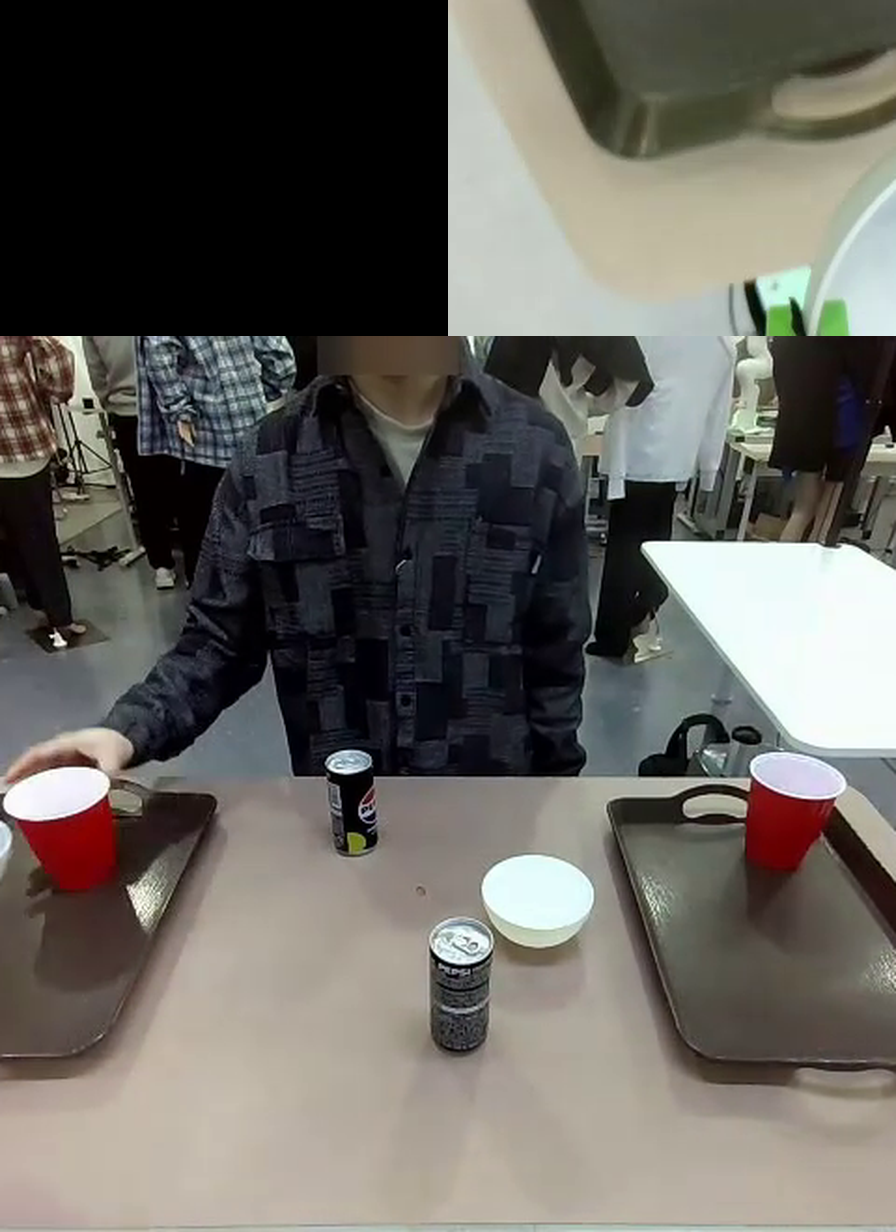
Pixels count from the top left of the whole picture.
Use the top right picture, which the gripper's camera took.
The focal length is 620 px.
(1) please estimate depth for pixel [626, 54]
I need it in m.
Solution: 0.33 m
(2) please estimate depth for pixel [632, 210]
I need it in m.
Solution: 0.41 m
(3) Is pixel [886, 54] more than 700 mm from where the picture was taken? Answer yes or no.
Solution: no
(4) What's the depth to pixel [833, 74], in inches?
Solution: 13 in
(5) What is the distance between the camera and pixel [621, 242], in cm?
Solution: 42 cm
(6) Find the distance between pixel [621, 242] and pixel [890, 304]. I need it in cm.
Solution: 27 cm
